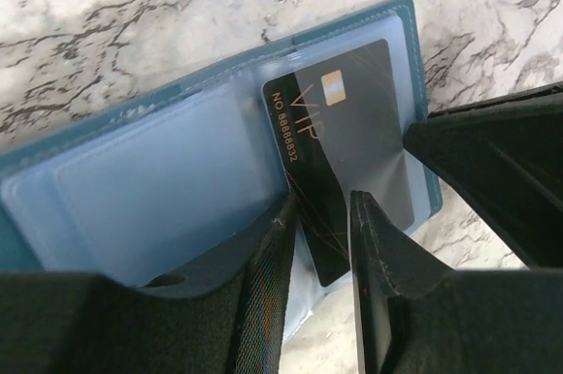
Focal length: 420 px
Query: what depth is the credit card at [329, 101] at
I need it in millimeters. Don't use digits.
Result: one hundred fifty-two millimetres
Query: So if I just push forward from here, do I pass within 43 millimetres of the credit card at [329, 101]?
Result: yes
